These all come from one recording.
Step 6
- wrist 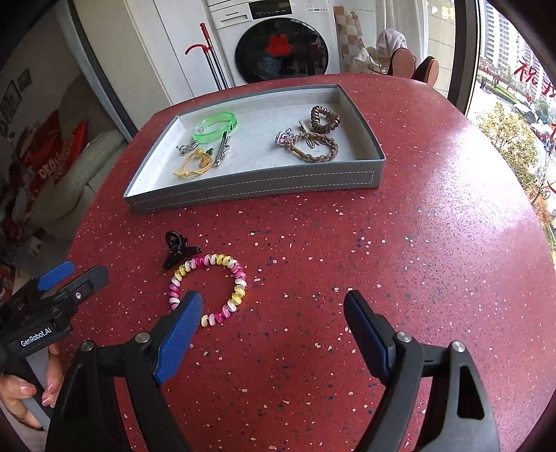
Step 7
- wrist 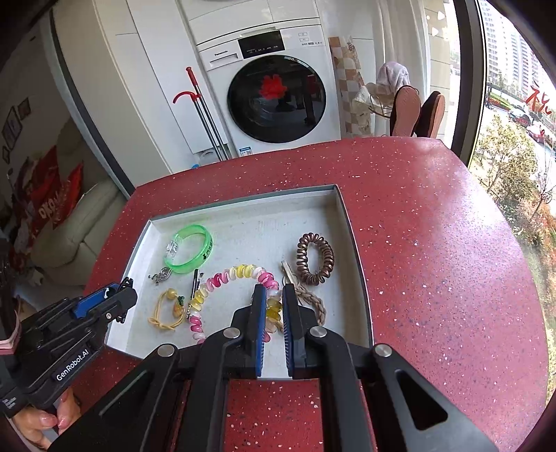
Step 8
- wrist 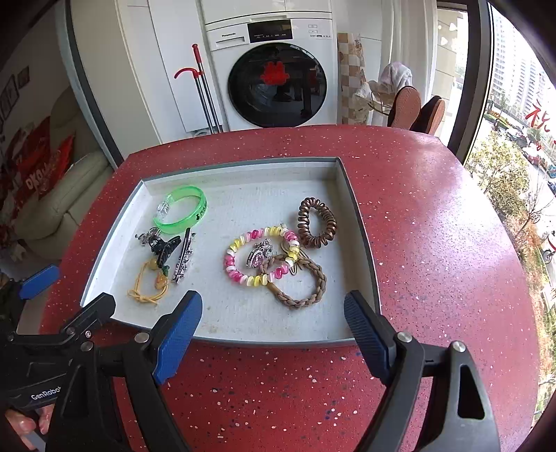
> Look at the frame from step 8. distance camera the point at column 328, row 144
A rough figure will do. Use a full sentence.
The image puts the point at column 328, row 144 at a depth of 34 centimetres.
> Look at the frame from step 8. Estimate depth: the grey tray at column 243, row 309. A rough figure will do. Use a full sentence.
From where the picture was taken, the grey tray at column 243, row 309 is about 18 centimetres away.
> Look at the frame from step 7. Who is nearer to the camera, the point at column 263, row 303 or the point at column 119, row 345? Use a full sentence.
Of the two, the point at column 263, row 303 and the point at column 119, row 345, the one nearest the camera is the point at column 263, row 303.
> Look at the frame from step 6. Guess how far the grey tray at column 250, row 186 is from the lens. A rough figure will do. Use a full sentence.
Looking through the camera, the grey tray at column 250, row 186 is about 20 centimetres away.
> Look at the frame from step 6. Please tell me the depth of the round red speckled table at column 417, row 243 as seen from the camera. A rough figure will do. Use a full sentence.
Seen from the camera, the round red speckled table at column 417, row 243 lies at a depth of 15 centimetres.
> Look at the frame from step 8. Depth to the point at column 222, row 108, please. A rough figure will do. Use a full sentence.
In camera coordinates, the point at column 222, row 108 has a depth of 98 centimetres.
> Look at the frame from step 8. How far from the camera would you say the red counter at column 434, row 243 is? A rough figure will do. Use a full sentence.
The image puts the red counter at column 434, row 243 at a depth of 20 centimetres.
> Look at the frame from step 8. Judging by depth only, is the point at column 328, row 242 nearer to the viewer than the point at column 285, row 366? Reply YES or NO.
NO
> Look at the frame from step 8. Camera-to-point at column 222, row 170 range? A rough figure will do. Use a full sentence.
The image puts the point at column 222, row 170 at a depth of 27 centimetres.
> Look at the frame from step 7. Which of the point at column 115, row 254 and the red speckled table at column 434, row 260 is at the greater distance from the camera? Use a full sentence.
Out of the point at column 115, row 254 and the red speckled table at column 434, row 260, the one further from the camera is the point at column 115, row 254.
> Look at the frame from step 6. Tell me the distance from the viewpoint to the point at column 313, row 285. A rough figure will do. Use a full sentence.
The camera's distance to the point at column 313, row 285 comes out to 16 centimetres.
